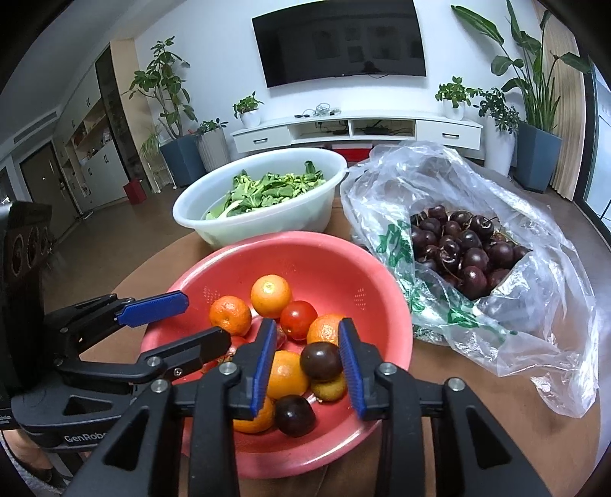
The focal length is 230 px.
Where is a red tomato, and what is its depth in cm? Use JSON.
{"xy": [298, 314], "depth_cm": 18.3}
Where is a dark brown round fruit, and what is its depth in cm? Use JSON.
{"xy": [501, 252], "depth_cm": 17.3}
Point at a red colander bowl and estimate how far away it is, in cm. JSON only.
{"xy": [327, 271], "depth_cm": 20.1}
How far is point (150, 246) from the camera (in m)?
1.424
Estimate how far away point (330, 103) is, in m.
1.641
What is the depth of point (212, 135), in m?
1.754
